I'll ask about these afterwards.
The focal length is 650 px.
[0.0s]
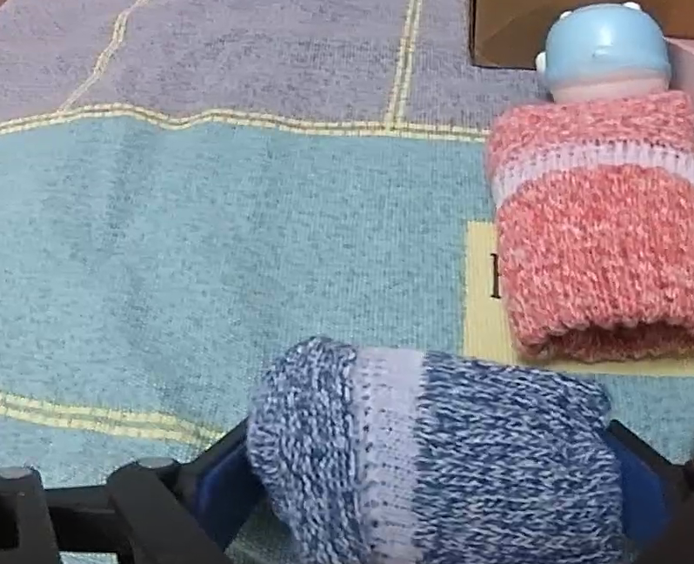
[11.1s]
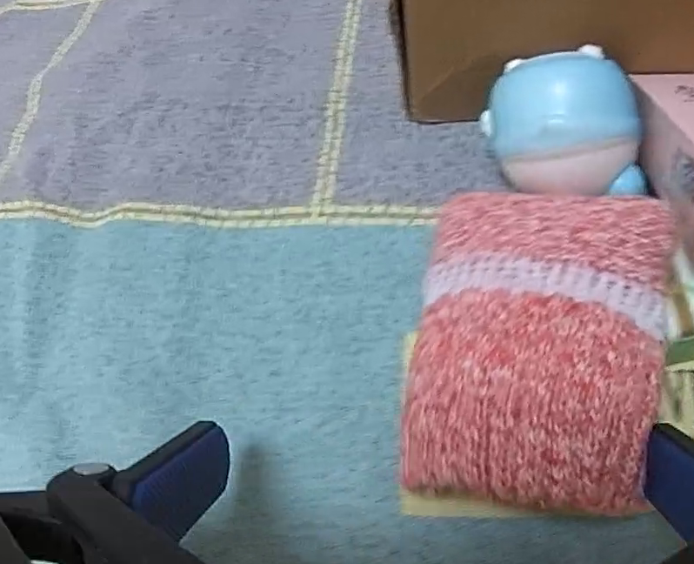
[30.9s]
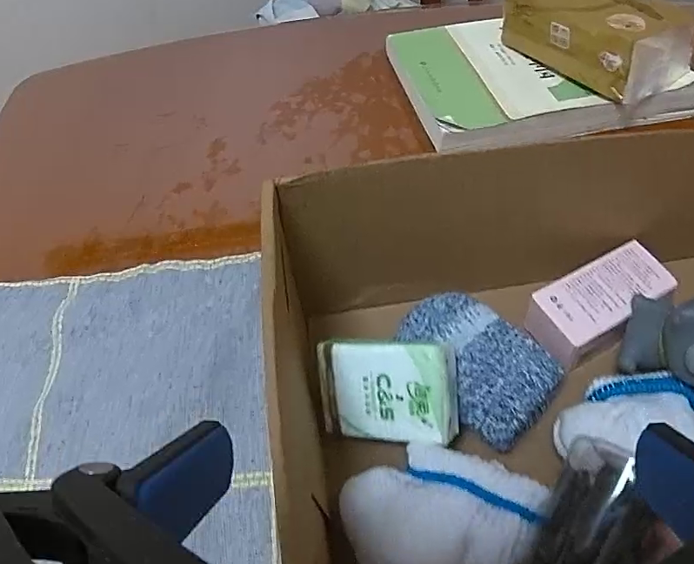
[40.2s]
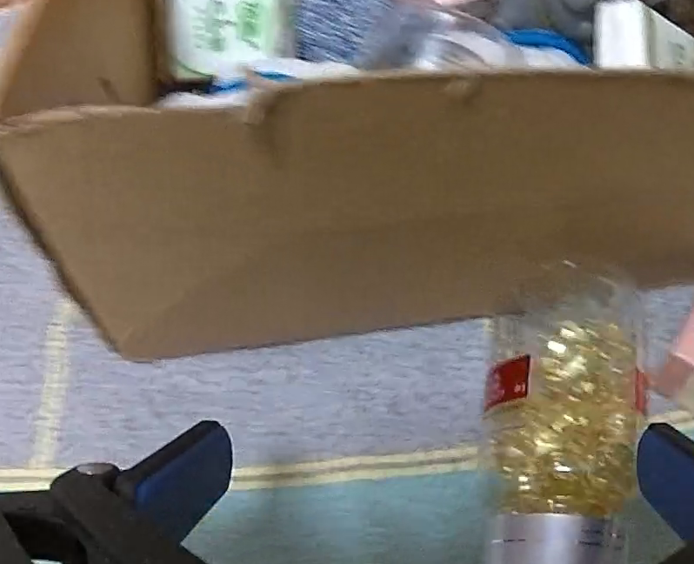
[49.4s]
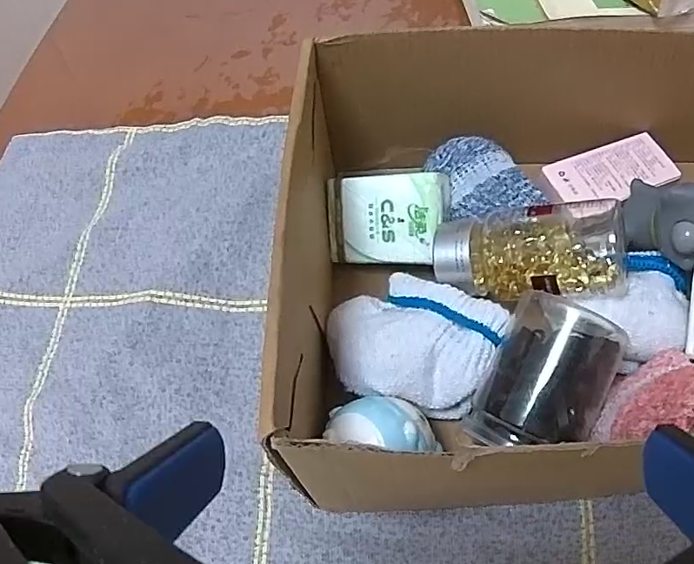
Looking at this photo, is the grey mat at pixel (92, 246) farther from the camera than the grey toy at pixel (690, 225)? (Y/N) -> Y
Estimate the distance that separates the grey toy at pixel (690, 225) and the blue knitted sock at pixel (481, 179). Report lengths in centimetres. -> 11.2 centimeters
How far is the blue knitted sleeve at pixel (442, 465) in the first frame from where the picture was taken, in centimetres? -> 12.0 centimeters
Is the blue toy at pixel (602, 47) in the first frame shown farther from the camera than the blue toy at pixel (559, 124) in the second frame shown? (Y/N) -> Y
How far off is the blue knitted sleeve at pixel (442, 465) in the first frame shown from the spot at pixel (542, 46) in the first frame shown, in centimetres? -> 18.1 centimeters
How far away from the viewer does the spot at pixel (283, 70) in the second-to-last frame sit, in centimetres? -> 22.7 centimeters
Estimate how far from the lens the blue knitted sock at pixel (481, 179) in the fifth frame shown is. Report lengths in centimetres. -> 33.5 centimeters
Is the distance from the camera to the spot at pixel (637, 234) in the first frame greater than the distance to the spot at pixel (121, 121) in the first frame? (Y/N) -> N
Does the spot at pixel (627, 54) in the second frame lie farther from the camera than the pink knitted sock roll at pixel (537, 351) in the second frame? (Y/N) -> Y
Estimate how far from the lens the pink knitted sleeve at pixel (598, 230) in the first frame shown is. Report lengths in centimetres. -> 15.5 centimeters
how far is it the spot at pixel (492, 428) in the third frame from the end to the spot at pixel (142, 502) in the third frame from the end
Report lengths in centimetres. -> 21.6 centimeters
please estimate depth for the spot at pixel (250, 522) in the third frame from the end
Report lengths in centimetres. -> 29.7 centimeters
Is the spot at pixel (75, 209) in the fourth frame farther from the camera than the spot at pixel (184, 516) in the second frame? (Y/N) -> Y
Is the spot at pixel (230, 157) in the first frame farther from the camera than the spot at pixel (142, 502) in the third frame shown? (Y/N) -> Y
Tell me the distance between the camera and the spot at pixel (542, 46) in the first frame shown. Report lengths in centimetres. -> 23.5 centimeters
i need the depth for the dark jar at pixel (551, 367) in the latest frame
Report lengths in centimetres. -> 25.0 centimeters
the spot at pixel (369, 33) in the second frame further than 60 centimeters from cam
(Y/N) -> N
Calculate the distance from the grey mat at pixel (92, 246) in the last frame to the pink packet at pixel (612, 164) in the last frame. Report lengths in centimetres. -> 32.4 centimeters
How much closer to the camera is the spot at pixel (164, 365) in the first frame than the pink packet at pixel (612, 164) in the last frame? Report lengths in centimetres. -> 16.6 centimeters
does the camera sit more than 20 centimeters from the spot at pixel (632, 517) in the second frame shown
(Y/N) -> N
